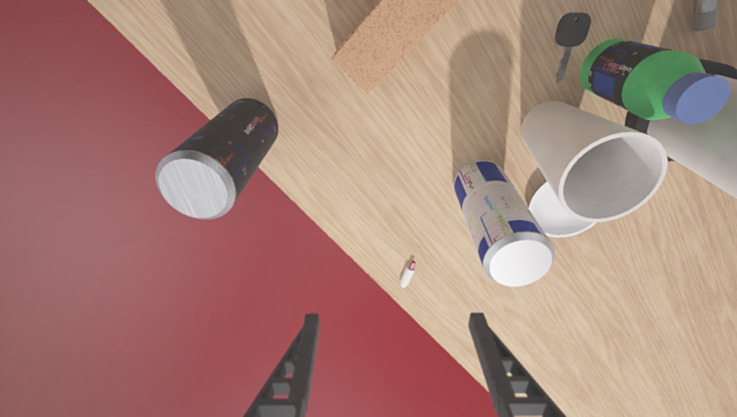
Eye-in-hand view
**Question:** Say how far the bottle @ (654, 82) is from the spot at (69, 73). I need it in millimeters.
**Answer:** Roughly 1350mm.

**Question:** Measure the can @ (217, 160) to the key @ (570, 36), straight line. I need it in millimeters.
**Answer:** Somewhere around 301mm.

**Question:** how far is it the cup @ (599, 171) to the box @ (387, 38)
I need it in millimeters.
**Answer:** The distance is about 207mm.

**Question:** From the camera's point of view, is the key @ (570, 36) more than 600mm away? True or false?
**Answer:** false

